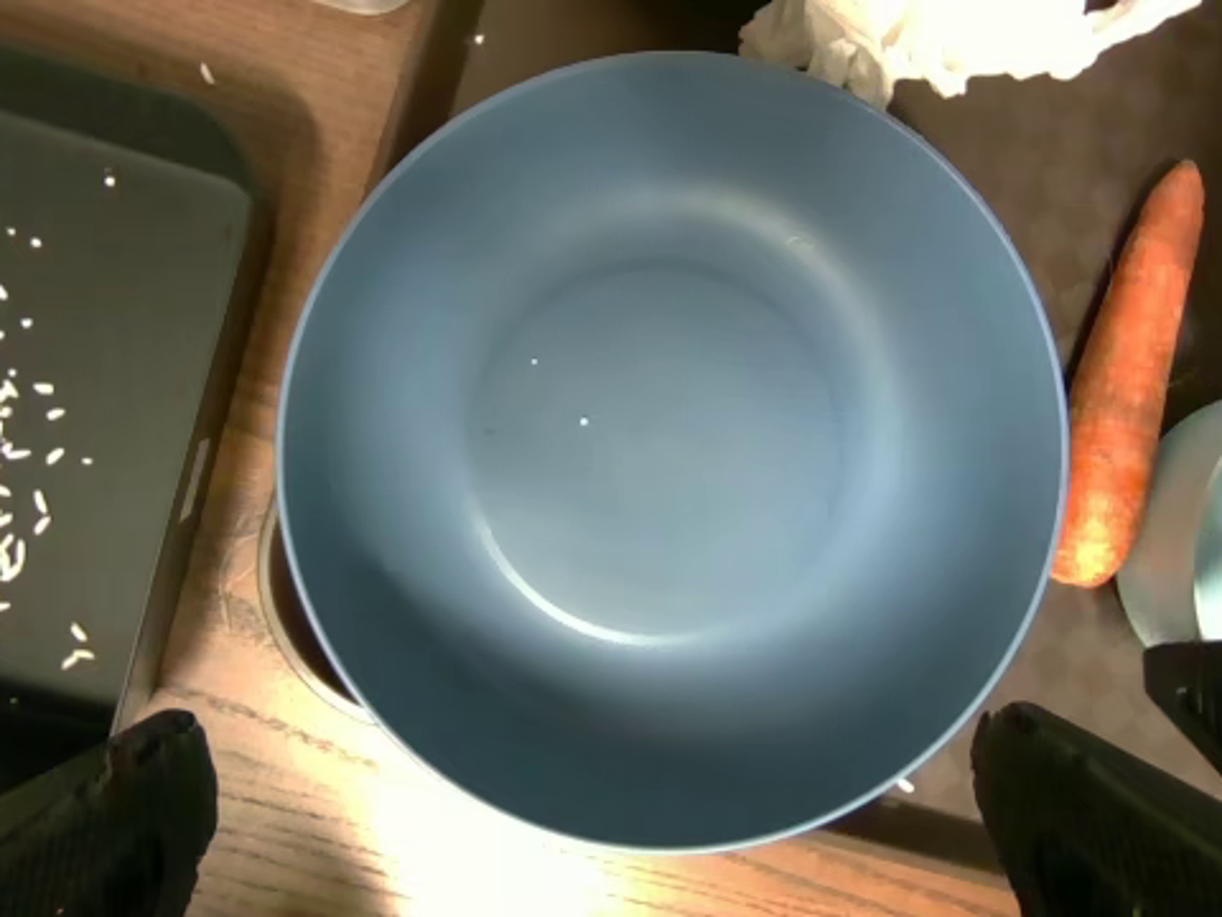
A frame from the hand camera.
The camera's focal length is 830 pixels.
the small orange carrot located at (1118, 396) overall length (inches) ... 5.1
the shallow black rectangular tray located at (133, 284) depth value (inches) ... 9.4
